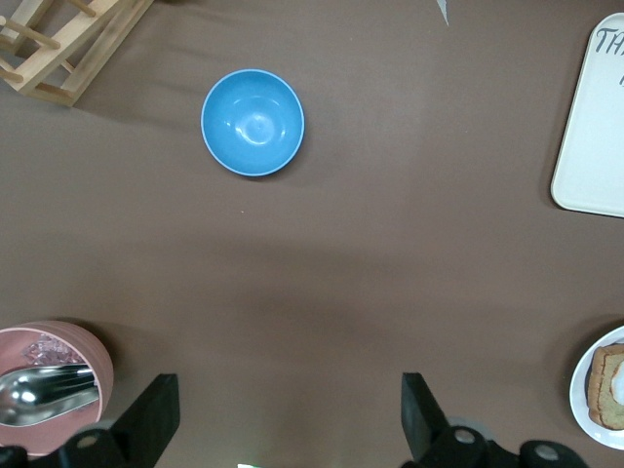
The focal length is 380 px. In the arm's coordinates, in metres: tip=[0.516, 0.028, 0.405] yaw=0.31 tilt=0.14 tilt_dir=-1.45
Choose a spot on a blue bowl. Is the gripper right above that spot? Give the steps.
Blue bowl: at (253, 123)
Spot straight below the gripper: (314, 219)
Gap right in the picture ≈ -0.081 m
Gap up in the picture ≈ 0.138 m
Picture right, in the arm's axes = (cos(yaw), sin(yaw)) = (cos(0.31), sin(0.31)) = (0.952, 0.305)
Picture up, in the arm's axes = (-sin(yaw), cos(yaw)) = (-0.305, 0.952)
Move = gap right * picture right + gap up * picture up = -0.081 * (0.952, 0.305) + 0.138 * (-0.305, 0.952) = (-0.119, 0.107) m
Goal = tip + move = (0.516, 0.028) + (-0.119, 0.107) = (0.397, 0.135) m
Length of the move = sqrt((-0.119)^2 + 0.107^2) = 0.160 m
Lined up (within 0.02 m)? 0.160 >= 0.02, so no
